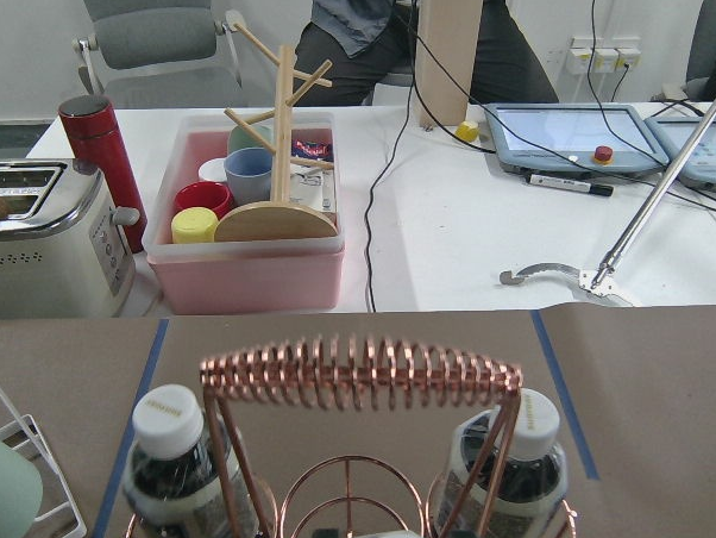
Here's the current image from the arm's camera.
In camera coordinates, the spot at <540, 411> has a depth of 29.3 cm.
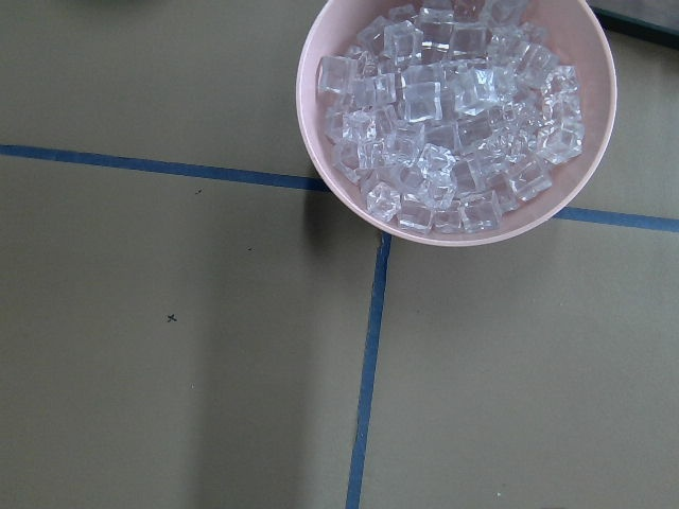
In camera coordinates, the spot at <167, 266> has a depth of 41.2 cm.
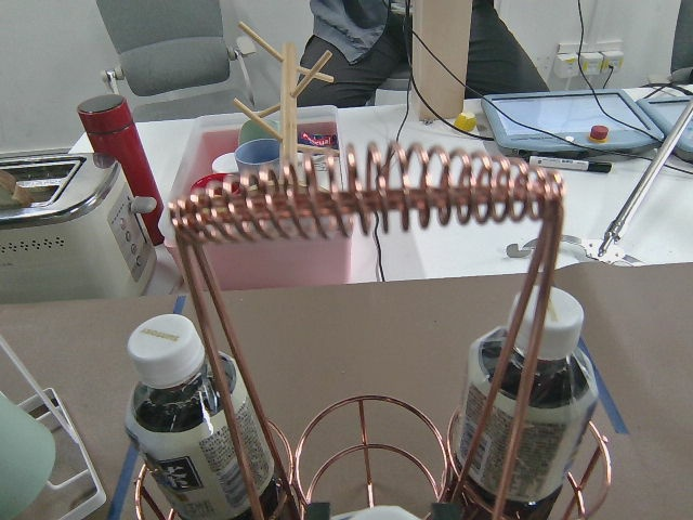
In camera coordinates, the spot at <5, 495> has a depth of 29.5 cm.
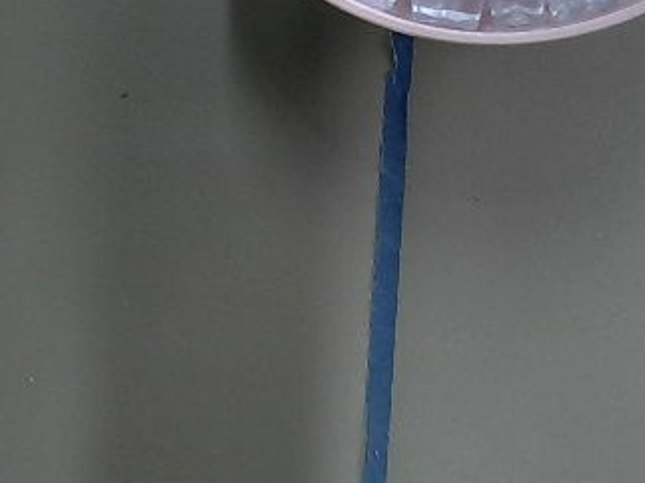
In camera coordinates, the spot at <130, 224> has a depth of 38.1 cm.
